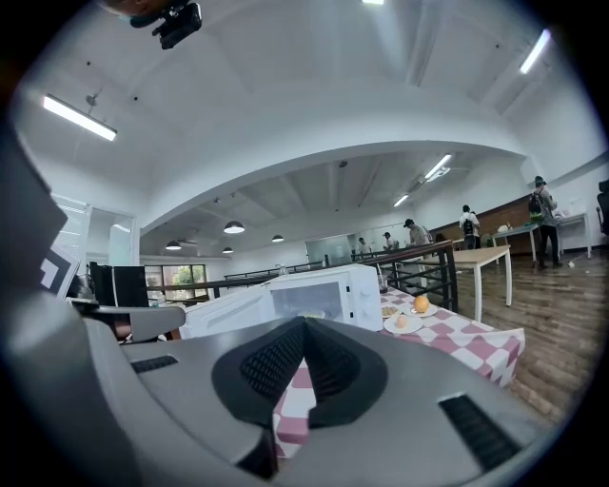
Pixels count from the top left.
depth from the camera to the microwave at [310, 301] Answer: 0.56 metres
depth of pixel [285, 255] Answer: 4.35 metres
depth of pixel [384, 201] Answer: 4.05 metres
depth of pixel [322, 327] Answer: 0.09 metres
